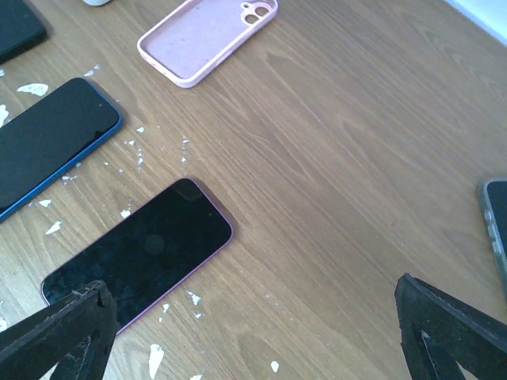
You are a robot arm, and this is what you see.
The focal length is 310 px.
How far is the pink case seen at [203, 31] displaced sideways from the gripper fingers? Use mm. Left 56 millimetres.
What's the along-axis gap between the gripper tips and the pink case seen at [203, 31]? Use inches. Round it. 12 inches.
